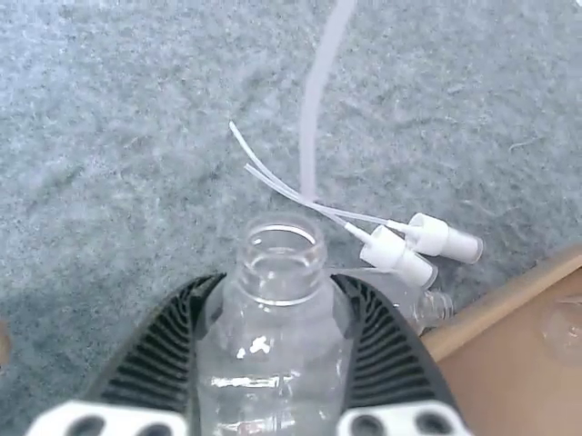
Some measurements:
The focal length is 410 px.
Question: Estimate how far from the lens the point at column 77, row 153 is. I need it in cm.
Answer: 23.7 centimeters

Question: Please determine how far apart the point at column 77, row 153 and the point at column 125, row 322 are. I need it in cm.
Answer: 10.2 centimeters

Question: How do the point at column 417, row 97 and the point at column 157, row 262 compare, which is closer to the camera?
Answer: the point at column 157, row 262

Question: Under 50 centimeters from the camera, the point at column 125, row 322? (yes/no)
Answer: yes

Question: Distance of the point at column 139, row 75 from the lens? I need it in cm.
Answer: 26.1 centimeters

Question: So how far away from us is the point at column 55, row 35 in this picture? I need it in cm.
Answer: 26.1 centimeters

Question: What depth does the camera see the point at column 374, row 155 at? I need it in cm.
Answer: 26.8 centimeters

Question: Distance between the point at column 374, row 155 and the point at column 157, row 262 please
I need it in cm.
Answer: 14.8 centimeters

